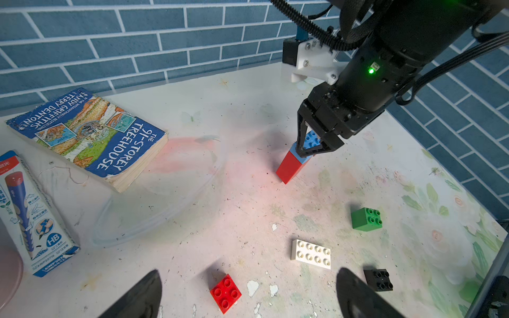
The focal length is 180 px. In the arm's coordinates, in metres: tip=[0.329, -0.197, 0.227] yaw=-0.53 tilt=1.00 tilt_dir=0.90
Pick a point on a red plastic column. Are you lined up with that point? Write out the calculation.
Red plastic column: pixel (289, 167)
Where the gripper would land if it went straight down: (219, 277)
Offset right in the image ≈ 0.113 m
Offset up in the image ≈ 0.165 m
Image right, in the arm's axes = (cos(yaw), sin(yaw)) = (cos(-0.53), sin(-0.53)) = (0.863, -0.506)
Image up, in the arm's axes = (-sin(yaw), cos(yaw)) = (0.506, 0.863)
Move = offset right × image right + offset up × image up = 0.113 × (0.863, -0.506) + 0.165 × (0.506, 0.863) = (0.181, 0.085) m
New position = tip + move = (0.329, -0.197) + (0.181, 0.085) = (0.510, -0.112) m
Distance to move = √(0.181² + 0.085²) = 0.200 m
Lined up (within 0.02 m)? 0.200 ≥ 0.02, so no
